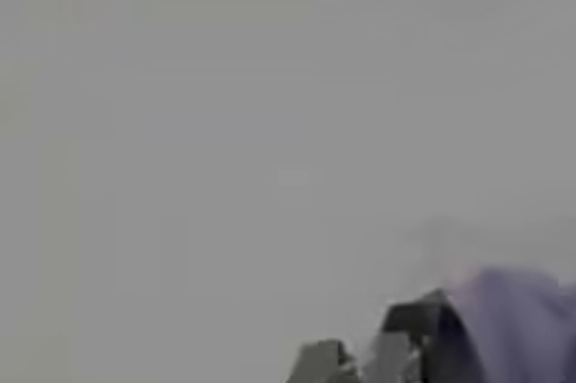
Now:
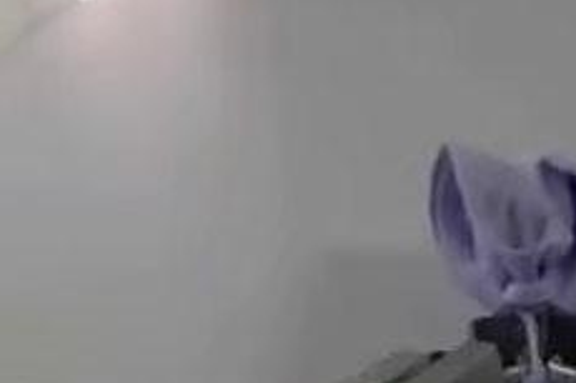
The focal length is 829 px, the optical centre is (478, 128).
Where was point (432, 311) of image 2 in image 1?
out of view
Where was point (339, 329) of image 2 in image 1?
out of view
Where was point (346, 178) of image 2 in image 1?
out of view
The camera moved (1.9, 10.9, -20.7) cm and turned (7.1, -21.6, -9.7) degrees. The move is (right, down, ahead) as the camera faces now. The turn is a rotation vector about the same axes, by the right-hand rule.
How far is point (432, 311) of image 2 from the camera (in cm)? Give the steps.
Match in image 1: out of view, so can't triangulate
Depth ≈ 28.6 cm
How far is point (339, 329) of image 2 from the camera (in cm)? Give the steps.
Match in image 1: out of view, so can't triangulate
Depth ≈ 27.5 cm
